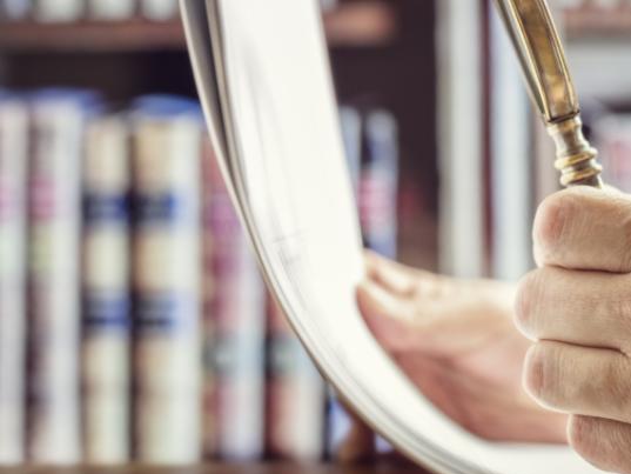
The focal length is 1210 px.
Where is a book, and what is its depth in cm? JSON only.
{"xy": [55, 274], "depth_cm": 79.3}
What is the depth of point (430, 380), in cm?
56.7
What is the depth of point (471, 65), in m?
0.845
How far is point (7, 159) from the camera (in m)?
0.800
